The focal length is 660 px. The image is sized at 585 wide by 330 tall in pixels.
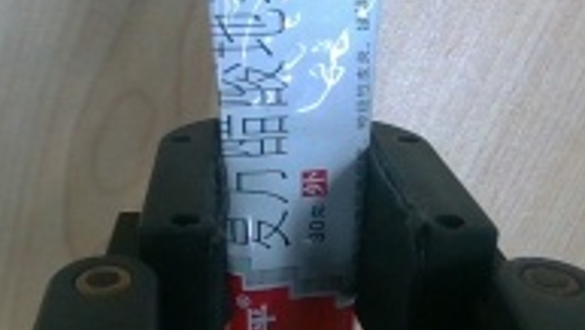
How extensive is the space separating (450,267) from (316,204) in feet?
0.074

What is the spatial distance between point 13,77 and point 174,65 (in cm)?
3.6

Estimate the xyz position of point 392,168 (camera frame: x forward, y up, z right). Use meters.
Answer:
(0.091, 0.000, 0.013)

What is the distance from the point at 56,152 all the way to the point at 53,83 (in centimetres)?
1.6

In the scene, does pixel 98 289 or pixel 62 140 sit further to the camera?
pixel 62 140

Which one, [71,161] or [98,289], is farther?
[71,161]

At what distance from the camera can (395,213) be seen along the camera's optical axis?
0.278 feet

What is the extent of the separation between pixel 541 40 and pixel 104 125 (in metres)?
0.098

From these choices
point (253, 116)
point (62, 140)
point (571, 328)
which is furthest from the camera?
point (62, 140)

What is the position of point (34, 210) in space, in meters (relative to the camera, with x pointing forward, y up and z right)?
(0.152, -0.011, -0.061)

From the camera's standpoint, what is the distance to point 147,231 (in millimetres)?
76

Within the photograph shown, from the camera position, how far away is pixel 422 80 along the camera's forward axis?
14.9 cm

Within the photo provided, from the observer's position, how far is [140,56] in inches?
5.60

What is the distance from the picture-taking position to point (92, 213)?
153 mm

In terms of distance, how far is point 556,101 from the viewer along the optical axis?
0.152 m

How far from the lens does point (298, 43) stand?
0.285ft

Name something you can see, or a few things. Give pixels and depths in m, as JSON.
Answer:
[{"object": "silver-grey ointment tube", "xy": [298, 49], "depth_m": 0.087}]

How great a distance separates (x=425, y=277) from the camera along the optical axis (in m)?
0.079
